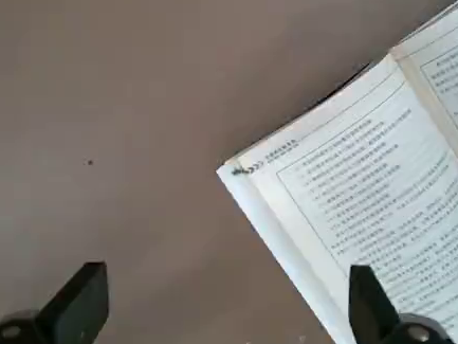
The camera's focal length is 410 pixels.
To be level with the book @ <419, 195>, the gripper must still advance 0.14 m.
For the fingers to line up with the book @ <419, 195>, the hand should shift 0.13 m right.
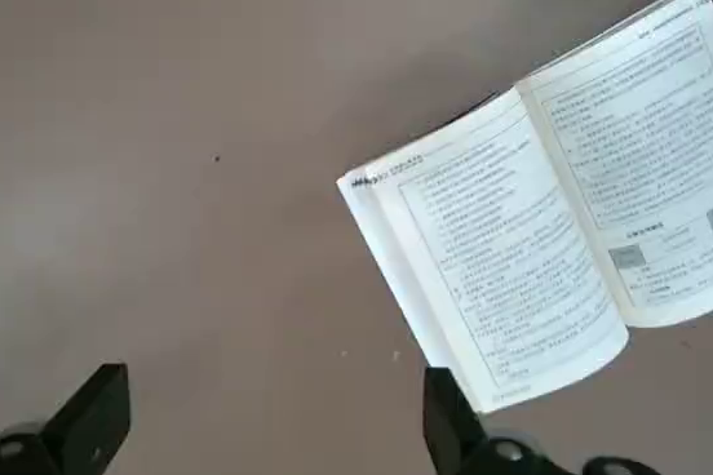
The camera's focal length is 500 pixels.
To be level with the book, the gripper must still advance 0.24 m.
For the fingers to line up with the book, the hand should shift 0.19 m right.
